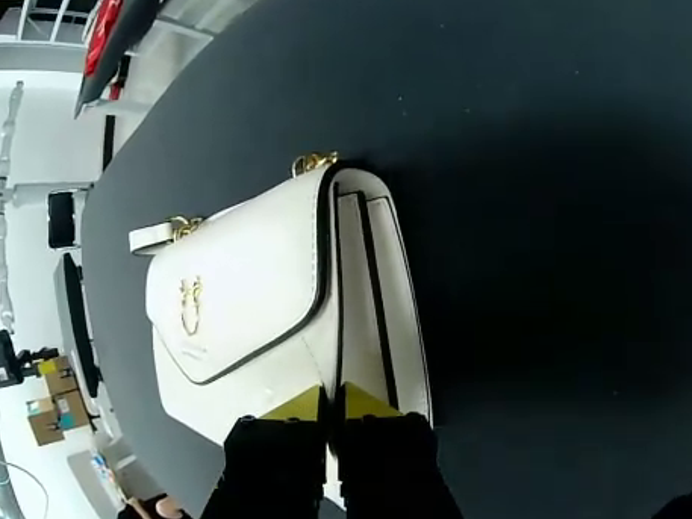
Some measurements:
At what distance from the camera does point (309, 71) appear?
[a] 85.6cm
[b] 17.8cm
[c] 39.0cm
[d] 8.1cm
b
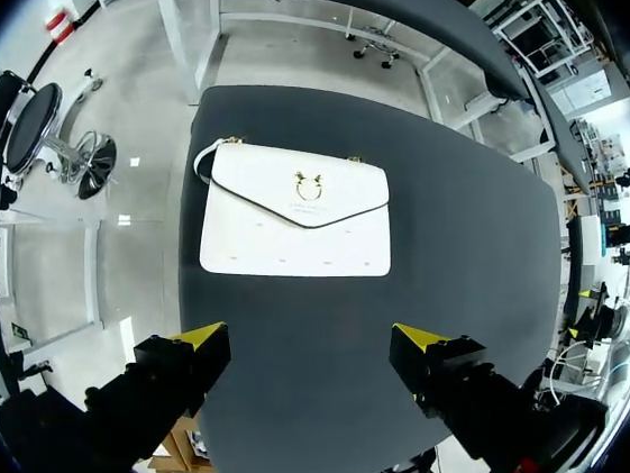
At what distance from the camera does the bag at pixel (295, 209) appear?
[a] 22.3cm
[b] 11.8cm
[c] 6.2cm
a
